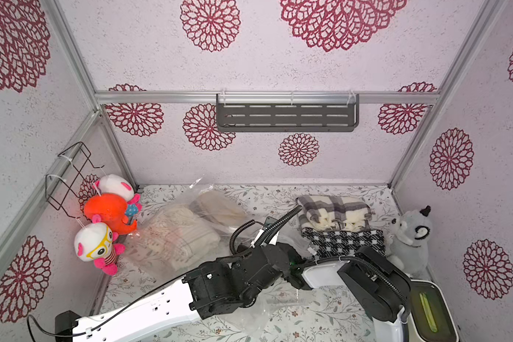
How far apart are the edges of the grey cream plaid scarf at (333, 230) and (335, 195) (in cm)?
15.6
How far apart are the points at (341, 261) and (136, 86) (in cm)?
86.3
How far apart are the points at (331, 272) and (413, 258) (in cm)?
45.4
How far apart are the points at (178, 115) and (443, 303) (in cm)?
107.3
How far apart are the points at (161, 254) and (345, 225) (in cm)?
69.0
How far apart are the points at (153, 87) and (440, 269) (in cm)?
119.9
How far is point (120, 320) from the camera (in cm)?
41.4
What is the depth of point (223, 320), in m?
0.862
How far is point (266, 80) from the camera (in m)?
0.919
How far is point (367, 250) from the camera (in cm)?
57.6
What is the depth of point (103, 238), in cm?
82.6
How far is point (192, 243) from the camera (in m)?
0.931
